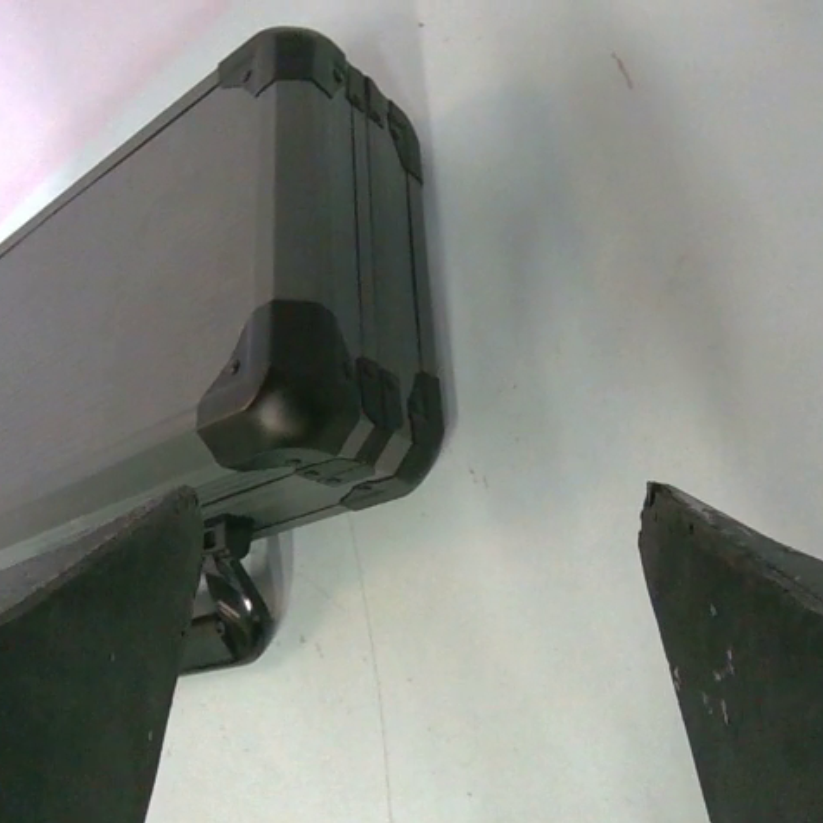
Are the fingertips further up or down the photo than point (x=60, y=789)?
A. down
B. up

B

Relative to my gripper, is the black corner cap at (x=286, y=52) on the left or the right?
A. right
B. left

B

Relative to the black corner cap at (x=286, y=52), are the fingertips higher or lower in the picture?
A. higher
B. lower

B

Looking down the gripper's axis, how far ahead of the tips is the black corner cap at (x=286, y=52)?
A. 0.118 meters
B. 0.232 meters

B

